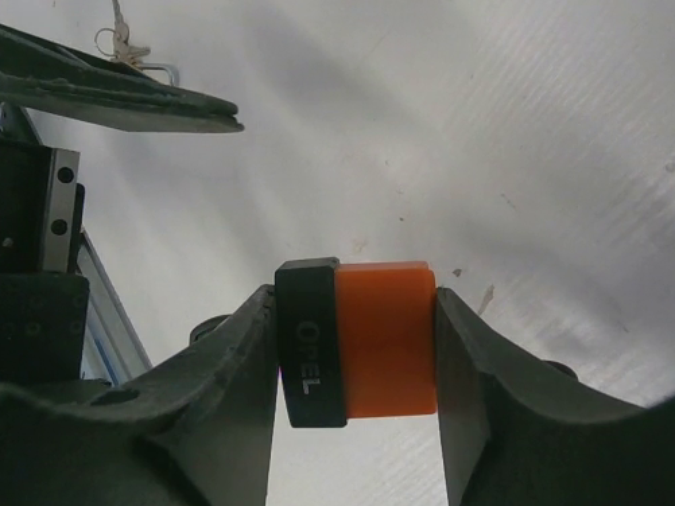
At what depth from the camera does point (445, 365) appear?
0.405ft

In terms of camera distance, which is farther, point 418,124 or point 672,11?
point 418,124

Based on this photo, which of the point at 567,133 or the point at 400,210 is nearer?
the point at 567,133

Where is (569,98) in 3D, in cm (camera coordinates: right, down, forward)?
(8.2, -5.4, 17.9)

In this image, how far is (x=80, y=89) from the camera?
0.146 meters

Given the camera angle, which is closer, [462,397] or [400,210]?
[462,397]

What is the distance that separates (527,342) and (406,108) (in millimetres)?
109

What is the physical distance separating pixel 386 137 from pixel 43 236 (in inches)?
5.60

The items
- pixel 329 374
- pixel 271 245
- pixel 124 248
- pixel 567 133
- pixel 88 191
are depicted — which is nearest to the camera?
pixel 329 374

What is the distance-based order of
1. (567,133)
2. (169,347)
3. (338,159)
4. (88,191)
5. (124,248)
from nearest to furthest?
(567,133) < (338,159) < (169,347) < (124,248) < (88,191)

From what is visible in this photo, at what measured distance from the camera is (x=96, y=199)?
427 mm

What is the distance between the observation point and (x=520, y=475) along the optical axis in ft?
0.216

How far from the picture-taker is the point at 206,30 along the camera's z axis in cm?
31.4

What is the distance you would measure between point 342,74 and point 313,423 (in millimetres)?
166

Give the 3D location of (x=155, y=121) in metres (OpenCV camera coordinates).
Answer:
(-0.056, -0.040, 0.162)

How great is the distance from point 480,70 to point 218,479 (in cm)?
17.6

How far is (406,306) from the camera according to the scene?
0.135m

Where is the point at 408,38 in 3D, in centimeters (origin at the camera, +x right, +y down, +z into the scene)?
(3.1, -9.2, 22.0)

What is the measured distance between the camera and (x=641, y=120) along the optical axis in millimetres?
164

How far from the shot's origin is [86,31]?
41.9 centimetres

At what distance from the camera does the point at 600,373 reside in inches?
7.08

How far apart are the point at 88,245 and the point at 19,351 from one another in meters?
0.275

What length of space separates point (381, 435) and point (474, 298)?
85 mm
